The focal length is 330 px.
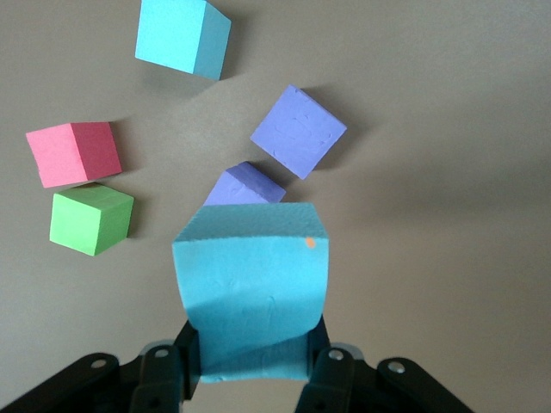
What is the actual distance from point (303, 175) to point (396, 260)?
15.1 centimetres

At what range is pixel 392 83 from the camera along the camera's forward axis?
1.046 ft

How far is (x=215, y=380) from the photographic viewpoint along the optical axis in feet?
0.462

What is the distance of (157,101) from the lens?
0.371m

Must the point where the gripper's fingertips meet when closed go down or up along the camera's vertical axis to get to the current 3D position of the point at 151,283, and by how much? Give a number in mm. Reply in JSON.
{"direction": "down", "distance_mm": 35}

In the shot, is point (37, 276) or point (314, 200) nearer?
point (314, 200)

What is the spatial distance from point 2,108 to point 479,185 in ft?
1.830

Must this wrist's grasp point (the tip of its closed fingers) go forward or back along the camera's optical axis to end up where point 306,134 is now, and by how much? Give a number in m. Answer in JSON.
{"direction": "forward", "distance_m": 0.125}

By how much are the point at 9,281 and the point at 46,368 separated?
153 millimetres

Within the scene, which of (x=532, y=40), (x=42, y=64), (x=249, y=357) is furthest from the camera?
(x=42, y=64)

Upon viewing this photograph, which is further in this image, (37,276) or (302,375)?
(37,276)

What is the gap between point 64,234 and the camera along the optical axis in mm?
374

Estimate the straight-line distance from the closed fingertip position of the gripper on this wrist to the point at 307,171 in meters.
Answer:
0.169

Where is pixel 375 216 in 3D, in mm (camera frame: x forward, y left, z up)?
(356, -104, -7)

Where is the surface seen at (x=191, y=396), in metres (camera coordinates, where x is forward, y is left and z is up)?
(0.126, 0.033, -0.071)

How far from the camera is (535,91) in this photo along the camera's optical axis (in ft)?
0.974

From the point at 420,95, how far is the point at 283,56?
0.454ft

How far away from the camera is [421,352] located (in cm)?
38.8

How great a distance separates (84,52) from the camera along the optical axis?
37.2 centimetres

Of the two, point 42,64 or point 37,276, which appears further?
point 37,276

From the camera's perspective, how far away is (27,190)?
439 mm

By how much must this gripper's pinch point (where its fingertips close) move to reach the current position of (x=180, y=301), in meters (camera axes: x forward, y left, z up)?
(0.274, 0.119, -0.058)

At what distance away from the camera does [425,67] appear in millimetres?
309

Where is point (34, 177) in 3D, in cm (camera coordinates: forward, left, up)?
(43.2, 31.9, 4.2)

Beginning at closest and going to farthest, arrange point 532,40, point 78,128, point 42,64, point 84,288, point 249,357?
point 249,357, point 532,40, point 78,128, point 42,64, point 84,288

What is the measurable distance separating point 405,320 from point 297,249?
0.313 metres

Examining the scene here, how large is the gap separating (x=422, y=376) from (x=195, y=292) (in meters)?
0.083
